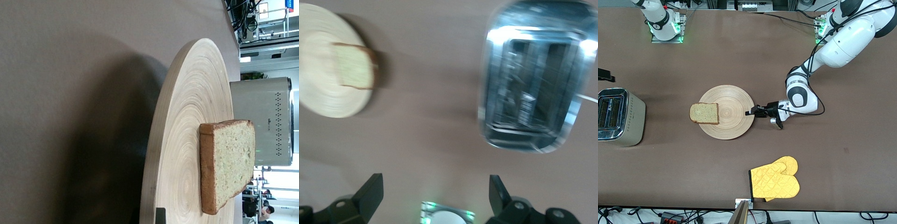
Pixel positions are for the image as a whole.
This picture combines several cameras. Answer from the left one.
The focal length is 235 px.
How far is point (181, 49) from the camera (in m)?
0.183
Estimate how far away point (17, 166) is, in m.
0.107
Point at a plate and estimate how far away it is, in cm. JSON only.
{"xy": [178, 137], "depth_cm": 22.9}
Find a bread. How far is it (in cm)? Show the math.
Location: (226, 163)
Opposite edges: (227, 120), (227, 201)
Span in pixels = 201 - 120 = 81 px
Actual span ≈ 11.0 cm
Distance from the camera = focal length · actual span / span in pixels = 235 · 11.0 / 81 = 31.9 cm
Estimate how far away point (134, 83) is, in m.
0.209
